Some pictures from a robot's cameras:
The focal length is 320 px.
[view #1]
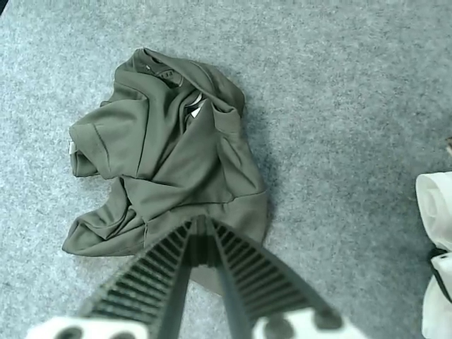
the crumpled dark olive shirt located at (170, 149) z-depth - 28.9 centimetres
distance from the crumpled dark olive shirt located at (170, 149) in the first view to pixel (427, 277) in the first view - 24.8 centimetres
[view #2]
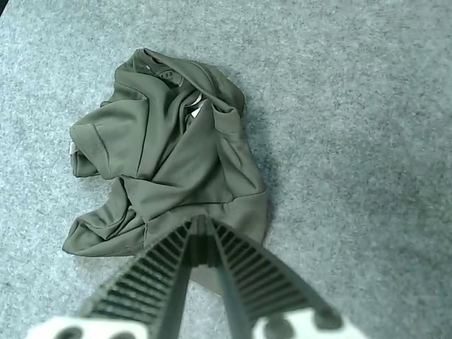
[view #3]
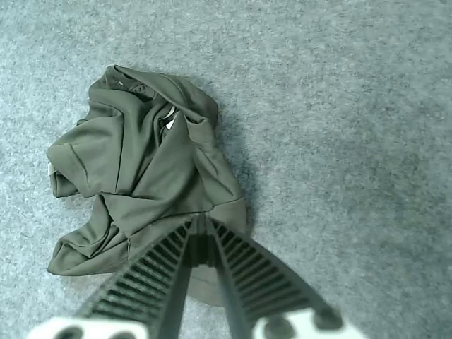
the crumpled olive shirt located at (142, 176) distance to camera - 29.2 centimetres
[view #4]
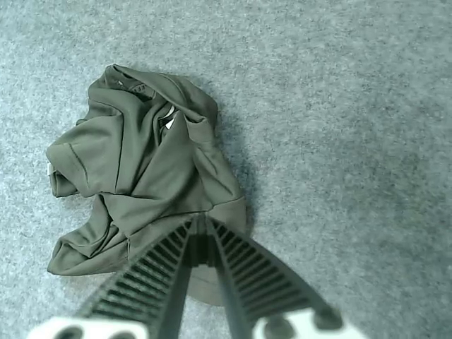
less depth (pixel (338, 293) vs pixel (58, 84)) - pixel (338, 293)
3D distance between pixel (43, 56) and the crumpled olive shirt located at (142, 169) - 20.4 centimetres
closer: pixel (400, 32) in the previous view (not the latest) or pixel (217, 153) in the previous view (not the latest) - pixel (217, 153) in the previous view (not the latest)
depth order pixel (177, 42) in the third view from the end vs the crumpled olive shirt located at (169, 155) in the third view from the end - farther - pixel (177, 42) in the third view from the end
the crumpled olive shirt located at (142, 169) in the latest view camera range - 29.0 centimetres
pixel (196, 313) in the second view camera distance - 29.6 centimetres
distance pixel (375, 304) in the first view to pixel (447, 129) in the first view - 16.8 centimetres
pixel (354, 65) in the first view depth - 31.0 centimetres
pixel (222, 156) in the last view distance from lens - 26.6 centimetres
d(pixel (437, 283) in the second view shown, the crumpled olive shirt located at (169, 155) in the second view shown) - 25.4 centimetres
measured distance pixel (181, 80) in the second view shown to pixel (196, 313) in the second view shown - 22.5 centimetres
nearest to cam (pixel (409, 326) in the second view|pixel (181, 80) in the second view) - pixel (409, 326) in the second view
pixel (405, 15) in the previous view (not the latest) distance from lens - 31.2 centimetres
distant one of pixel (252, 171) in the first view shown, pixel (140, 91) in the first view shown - pixel (140, 91) in the first view shown
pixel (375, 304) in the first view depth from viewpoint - 27.3 centimetres
